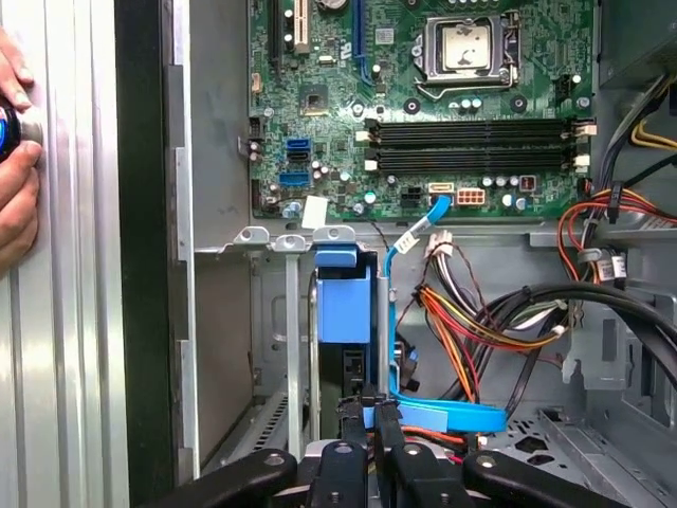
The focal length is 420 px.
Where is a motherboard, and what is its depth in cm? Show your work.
Pixel: (391, 106)
Edge pixels: (250, 110), (590, 110)
Apparent size = 590 - 250 = 340 px
Physical size ≈ 24.7 cm
Distance from the camera = focal length · physical size / apparent size = 420 · 24.7 / 340 = 30.5 cm
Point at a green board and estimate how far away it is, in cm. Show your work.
Pixel: (555, 26)
Edge pixels: (250, 110), (589, 110)
Apparent size = 589 - 250 = 339 px
Physical size ≈ 24.7 cm
Distance from the camera = focal length · physical size / apparent size = 420 · 24.7 / 339 = 30.6 cm
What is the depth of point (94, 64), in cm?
34.4
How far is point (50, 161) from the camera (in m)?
0.350
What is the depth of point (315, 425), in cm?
18.0
